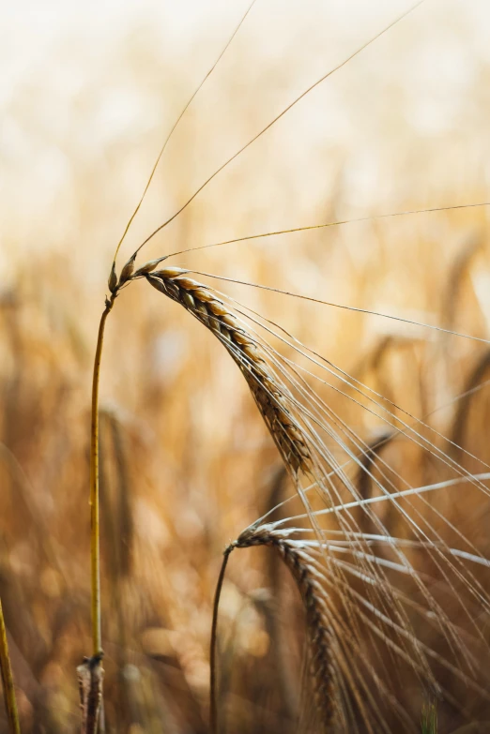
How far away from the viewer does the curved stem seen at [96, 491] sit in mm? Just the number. 226
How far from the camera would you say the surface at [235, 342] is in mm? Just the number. 229
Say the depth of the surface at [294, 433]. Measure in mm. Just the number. 235
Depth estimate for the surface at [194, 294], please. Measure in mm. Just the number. 224
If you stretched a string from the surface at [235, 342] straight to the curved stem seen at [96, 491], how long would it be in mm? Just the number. 56
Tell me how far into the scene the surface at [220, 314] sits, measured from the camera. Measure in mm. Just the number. 226
